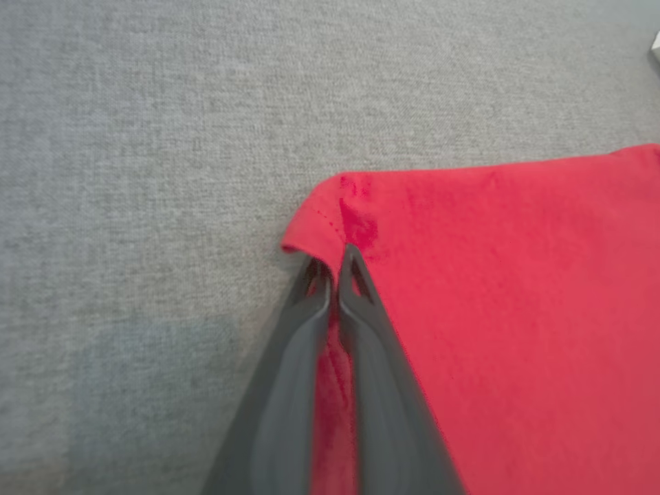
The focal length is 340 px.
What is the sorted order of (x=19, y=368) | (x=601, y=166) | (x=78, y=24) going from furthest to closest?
(x=601, y=166)
(x=78, y=24)
(x=19, y=368)

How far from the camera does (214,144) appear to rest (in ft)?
0.340

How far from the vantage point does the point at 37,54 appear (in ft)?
0.314

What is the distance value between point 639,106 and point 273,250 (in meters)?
0.228

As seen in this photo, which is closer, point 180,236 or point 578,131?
point 180,236

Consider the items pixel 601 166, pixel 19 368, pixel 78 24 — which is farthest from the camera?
pixel 601 166

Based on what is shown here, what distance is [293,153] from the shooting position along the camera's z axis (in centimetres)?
11.0

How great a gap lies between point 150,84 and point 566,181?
6.55 inches

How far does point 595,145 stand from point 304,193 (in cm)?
15.1

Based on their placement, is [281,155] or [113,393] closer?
[113,393]

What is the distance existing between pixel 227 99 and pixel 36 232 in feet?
0.222

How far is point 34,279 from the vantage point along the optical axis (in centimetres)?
8.0

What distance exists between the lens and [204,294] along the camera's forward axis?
91 mm

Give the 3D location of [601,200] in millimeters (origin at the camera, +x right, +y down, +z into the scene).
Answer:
(120, -21, 145)

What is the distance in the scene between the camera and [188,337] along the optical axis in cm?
8.7

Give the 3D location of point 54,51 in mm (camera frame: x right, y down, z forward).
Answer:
(-87, -62, 97)

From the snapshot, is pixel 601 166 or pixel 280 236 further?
pixel 601 166

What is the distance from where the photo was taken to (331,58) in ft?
0.419

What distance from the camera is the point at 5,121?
0.288ft

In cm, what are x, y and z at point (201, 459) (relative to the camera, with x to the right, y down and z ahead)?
(-3.1, 5.2, 8.2)

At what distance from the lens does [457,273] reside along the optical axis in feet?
0.383

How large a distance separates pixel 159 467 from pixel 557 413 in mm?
121
